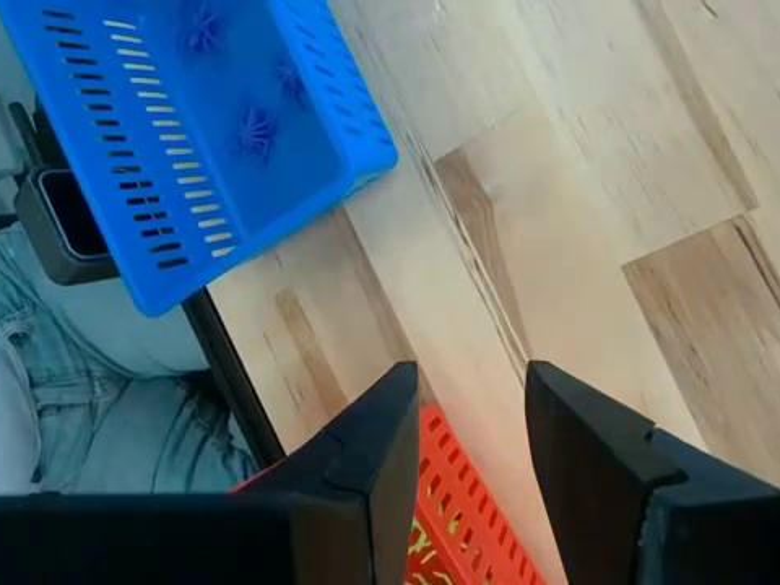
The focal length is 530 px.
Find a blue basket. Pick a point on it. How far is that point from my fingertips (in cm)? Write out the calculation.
Where the fingertips would meet: pixel (479, 382), depth: about 10.9 cm
Blue basket: pixel (203, 91), depth: about 23.8 cm
Ahead = object depth - fingertip depth = 23.8 - 10.9 = 12.9 cm
Right of the fingertips: about -11.2 cm
Down from the fingertips: about -11.0 cm
Distance = sqrt(ahead^2 + right^2 + down^2) = sqrt(12.9^2 + (-11.2)^2 + (-11.0)^2) = 20.3 cm
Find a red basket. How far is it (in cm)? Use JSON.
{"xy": [468, 551], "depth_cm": 17.6}
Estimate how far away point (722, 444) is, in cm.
17.5
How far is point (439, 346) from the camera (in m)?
0.214
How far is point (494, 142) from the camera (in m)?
0.188
